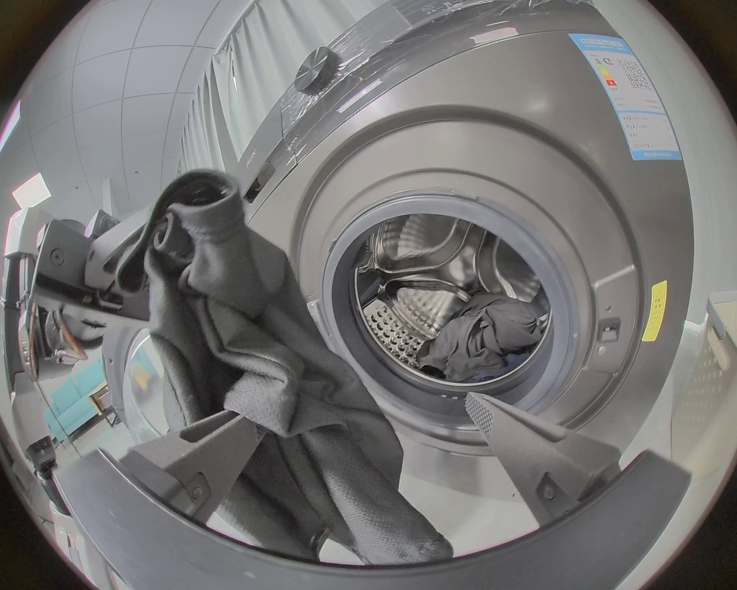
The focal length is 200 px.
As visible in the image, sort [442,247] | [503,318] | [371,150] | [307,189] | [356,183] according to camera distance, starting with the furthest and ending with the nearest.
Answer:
1. [442,247]
2. [503,318]
3. [307,189]
4. [356,183]
5. [371,150]

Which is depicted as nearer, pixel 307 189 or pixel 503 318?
pixel 307 189

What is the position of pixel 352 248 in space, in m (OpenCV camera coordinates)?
(-0.021, -0.057, 0.246)

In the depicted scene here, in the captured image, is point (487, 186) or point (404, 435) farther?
point (404, 435)

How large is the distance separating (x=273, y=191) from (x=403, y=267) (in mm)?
376

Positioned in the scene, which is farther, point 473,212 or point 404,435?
point 404,435

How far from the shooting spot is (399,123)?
0.464ft

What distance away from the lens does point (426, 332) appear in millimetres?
565

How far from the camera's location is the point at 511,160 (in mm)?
113

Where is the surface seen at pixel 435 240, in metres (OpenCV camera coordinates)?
(0.157, -0.127, 0.453)

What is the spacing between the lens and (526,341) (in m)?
0.27

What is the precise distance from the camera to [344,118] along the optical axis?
158mm

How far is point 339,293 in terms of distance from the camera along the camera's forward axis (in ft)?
1.01

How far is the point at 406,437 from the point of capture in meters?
0.33

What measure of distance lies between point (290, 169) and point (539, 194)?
27.5 cm

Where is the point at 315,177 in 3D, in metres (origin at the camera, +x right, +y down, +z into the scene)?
(-0.064, -0.139, 0.214)

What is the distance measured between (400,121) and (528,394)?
12.02 inches

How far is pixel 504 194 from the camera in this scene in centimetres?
12.9

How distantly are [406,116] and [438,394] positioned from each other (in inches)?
15.21

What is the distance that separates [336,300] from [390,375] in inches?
6.65

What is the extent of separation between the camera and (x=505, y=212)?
131mm

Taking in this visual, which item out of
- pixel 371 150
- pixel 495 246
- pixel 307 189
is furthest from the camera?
pixel 495 246

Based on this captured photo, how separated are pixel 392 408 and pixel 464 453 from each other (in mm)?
147
